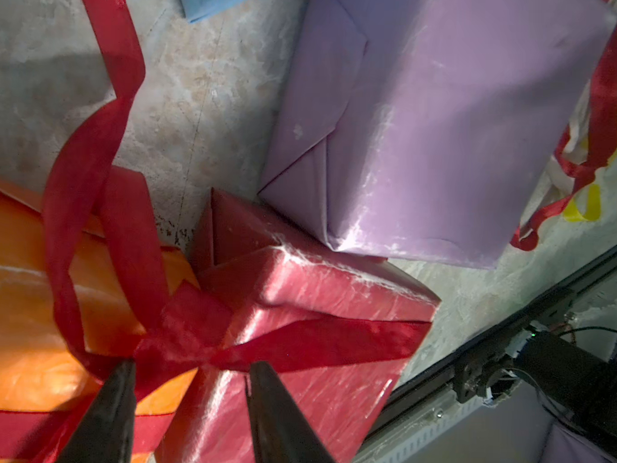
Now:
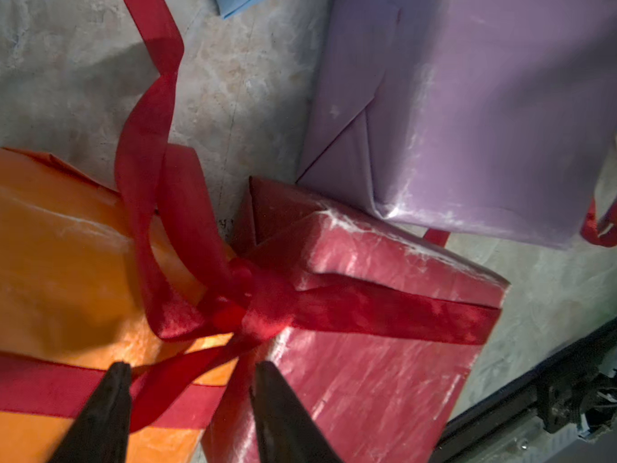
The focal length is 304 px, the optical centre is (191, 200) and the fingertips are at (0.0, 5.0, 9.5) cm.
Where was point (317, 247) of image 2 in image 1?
[269, 281]
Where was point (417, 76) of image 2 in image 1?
[377, 115]
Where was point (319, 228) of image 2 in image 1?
[272, 262]
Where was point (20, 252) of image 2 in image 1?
out of view
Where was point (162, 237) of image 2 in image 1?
[112, 281]
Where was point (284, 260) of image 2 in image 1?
[238, 288]
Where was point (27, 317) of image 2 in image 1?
out of view
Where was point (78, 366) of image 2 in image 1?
[21, 411]
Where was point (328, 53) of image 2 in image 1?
[296, 69]
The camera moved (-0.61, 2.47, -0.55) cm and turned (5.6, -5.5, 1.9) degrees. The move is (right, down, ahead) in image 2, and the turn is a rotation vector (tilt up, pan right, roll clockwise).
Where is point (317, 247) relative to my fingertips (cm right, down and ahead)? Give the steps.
In image 1: (269, 281)
Lens distortion: small
With the camera's turn undone = (269, 281) rotated by (-5.6, 5.5, -1.9) degrees = (307, 314)
Parallax in y = 314 - 247 = 67 px
Pixels from centre = 314 - 200 = 114 px
Depth = (focal length × move down - pixels from centre × move ahead) / parallax = (304 × 2.47 - 114 × (-0.55)) / 67 = (750.88 - (-62.7)) / 67 = 813.58 / 67 = 12.1 cm
Right of the camera = (x - centre x) × depth / focal length = (317 - 191) × 12.1 / 304 = 5.0 cm
Down from the camera = (y - centre y) × depth / focal length = (247 - 200) × 12.1 / 304 = 1.9 cm
From the fingertips = (right, down, depth) - fingertips = (5.0, 1.9, 12.1) - (0.0, 5.0, 9.5) = (5.0, -3.1, 2.6) cm
Would closing now pinch that exact spot? no
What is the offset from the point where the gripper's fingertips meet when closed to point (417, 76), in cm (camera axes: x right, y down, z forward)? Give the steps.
In image 1: (377, 115)
Lens distortion: small
With the camera's turn undone = (377, 115) rotated by (-5.6, 5.5, -1.9) degrees = (412, 135)
Parallax in y = 135 - 76 = 59 px
Pixels from centre = 135 - 200 = -65 px
Depth = (focal length × move down - pixels from centre × move ahead) / parallax = (304 × 2.47 - (-65) × (-0.55)) / 59 = (750.88 - 35.75) / 59 = 715.13 / 59 = 12.1 cm
Right of the camera ≈ 9.1 cm
Down from the camera ≈ -4.7 cm
From the fingertips = (right, down, depth) - fingertips = (9.1, -4.7, 12.1) - (0.0, 5.0, 9.5) = (9.1, -9.7, 2.6) cm
Would closing now pinch that exact spot? no
